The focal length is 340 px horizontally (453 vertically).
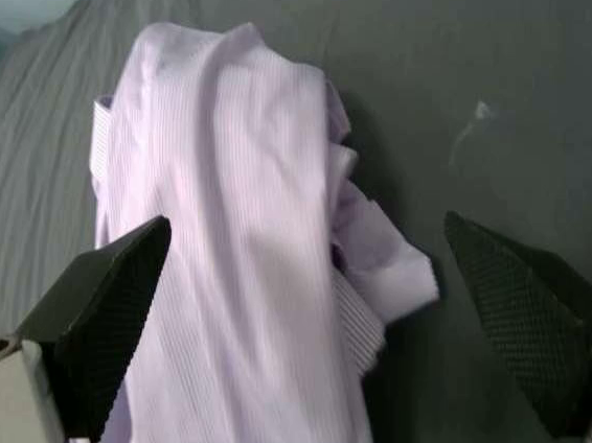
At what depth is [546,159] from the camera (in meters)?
0.167

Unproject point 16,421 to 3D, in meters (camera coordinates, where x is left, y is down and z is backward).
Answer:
(0.051, 0.027, -0.058)

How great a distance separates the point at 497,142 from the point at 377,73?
0.083 metres

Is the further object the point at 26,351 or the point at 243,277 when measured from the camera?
the point at 243,277

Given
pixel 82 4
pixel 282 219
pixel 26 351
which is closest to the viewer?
pixel 26 351

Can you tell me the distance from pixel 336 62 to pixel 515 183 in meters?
0.133

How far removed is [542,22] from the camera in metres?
0.185

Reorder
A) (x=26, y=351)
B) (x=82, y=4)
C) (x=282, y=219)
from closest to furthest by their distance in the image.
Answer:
(x=26, y=351) < (x=282, y=219) < (x=82, y=4)

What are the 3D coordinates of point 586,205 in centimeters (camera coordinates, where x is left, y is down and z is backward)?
(-12.7, -0.5, -15.5)

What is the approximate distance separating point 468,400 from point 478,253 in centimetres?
7.7

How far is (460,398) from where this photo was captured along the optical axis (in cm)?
15.9

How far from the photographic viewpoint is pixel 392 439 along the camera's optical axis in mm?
167

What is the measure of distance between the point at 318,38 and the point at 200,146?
0.147 m

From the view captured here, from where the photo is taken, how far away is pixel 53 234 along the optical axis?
1.421 ft

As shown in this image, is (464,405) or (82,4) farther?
(82,4)

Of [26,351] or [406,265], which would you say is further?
[406,265]

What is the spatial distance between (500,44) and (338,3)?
0.120 meters

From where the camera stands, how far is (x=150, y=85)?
18.4 cm

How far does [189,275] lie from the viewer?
0.161 m

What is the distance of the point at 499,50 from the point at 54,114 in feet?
2.049

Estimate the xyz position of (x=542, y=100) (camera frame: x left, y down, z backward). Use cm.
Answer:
(-12.2, -4.5, -17.5)

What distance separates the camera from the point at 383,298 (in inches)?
6.75

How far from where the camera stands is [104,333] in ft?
0.265
